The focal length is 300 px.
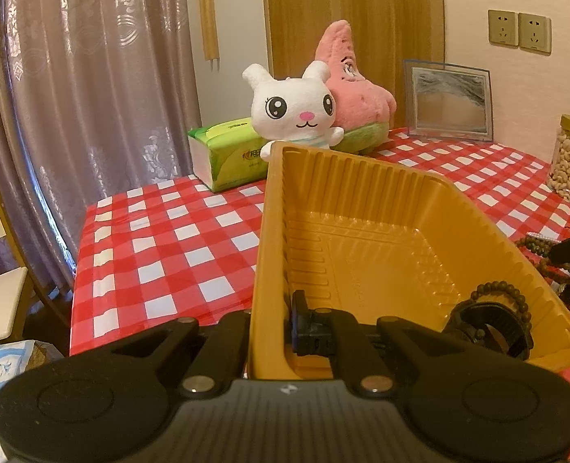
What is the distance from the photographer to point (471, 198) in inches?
15.35

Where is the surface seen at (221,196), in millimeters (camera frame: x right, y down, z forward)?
(-94, -52, 439)

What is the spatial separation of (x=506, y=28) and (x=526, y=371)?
79.3 centimetres

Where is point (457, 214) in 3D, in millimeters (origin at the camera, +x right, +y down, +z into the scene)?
(176, -16, 275)

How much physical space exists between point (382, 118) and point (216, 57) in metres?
0.538

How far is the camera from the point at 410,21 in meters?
0.556

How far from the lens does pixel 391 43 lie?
56.7 centimetres

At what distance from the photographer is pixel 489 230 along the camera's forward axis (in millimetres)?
227

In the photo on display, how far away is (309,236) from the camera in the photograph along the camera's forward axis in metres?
0.291

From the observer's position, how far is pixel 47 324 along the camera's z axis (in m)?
1.088

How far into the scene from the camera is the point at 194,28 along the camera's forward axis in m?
0.900

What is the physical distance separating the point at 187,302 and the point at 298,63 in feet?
1.515

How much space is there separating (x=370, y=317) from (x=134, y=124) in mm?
1297

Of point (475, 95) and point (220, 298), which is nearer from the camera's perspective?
point (220, 298)

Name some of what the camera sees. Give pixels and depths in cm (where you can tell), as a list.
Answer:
- green tissue pack (230, 151): 42.0 cm
- dark bead bracelet (500, 290)
- orange plastic tray (362, 224): 32.4 cm
- black bangle (489, 328)

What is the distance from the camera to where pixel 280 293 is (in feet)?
0.417

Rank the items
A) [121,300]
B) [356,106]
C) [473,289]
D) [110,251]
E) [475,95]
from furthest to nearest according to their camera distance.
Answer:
[475,95]
[356,106]
[110,251]
[121,300]
[473,289]

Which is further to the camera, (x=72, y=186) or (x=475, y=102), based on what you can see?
(x=72, y=186)
